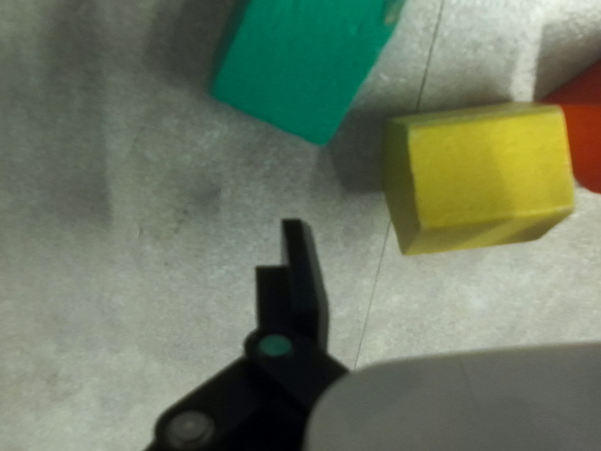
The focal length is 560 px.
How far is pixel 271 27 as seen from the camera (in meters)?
0.115

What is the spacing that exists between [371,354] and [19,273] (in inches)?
5.16

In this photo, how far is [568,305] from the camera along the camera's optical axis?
0.213 metres

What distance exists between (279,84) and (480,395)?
75 millimetres

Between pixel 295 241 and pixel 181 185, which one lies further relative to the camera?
pixel 181 185

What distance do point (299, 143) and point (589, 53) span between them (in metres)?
0.083

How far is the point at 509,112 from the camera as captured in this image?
0.466 feet

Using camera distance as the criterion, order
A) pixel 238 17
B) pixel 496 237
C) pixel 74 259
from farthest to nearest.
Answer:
pixel 74 259 > pixel 496 237 > pixel 238 17

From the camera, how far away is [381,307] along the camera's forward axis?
204mm

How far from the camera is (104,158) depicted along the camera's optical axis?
16.1 centimetres

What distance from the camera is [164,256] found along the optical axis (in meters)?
0.182

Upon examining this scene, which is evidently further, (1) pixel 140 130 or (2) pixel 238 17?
(1) pixel 140 130

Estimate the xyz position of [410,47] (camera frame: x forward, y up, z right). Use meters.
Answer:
(0.153, 0.048, 0.029)

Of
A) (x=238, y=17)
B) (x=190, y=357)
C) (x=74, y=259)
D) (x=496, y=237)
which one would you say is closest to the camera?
(x=238, y=17)

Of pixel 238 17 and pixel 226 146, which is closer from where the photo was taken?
pixel 238 17

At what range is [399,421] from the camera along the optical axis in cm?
7.5

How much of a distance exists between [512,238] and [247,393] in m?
0.085

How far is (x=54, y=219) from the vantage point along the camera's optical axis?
17.0 cm

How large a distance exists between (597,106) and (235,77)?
95mm

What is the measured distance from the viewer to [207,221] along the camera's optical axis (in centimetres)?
17.7

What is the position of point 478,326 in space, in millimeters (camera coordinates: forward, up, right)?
(215, -38, 66)

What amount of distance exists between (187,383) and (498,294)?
0.398 ft

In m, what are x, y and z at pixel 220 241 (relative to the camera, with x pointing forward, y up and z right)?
(0.181, -0.005, -0.026)
